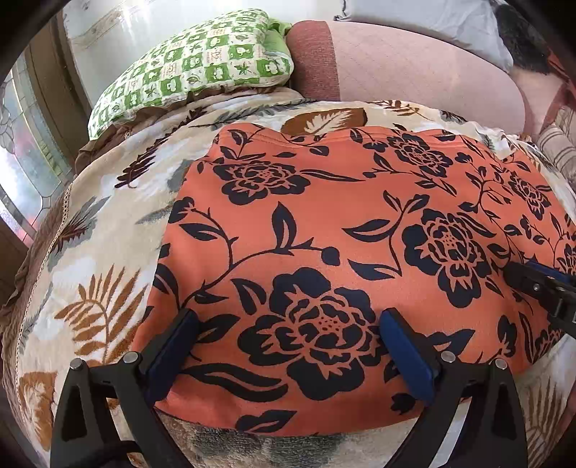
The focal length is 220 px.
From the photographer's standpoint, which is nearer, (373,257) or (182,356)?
(182,356)

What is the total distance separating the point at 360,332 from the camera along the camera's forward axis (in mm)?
96

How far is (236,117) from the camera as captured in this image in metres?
0.30

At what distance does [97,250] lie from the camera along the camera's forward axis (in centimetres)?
17.6

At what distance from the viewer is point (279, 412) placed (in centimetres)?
7.5

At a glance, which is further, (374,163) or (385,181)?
(374,163)

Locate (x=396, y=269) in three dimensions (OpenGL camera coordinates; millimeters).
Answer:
(61, -12, -112)

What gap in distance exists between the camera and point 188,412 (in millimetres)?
74

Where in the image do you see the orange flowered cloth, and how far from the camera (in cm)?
(360, 223), 13.3 cm

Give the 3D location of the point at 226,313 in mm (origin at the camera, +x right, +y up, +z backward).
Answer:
(-31, -34, -107)

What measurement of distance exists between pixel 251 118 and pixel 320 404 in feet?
1.15

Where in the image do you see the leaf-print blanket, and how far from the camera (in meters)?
(108,252), 0.171 meters

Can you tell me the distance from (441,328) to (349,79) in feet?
1.53

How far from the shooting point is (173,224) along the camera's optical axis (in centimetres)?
13.8

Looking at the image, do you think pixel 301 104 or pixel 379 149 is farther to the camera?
pixel 301 104

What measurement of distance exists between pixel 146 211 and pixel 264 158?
0.443 ft

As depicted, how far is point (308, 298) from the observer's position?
10.9 cm

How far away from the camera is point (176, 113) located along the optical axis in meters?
0.29

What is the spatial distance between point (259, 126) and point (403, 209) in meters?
0.17
